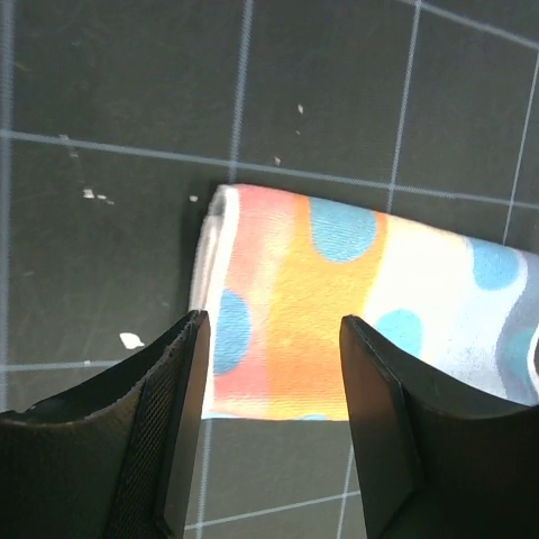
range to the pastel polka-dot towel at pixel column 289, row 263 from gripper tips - 8.4 centimetres
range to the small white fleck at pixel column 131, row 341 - 23.0 centimetres
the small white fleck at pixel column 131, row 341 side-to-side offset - left by 7.6 centimetres
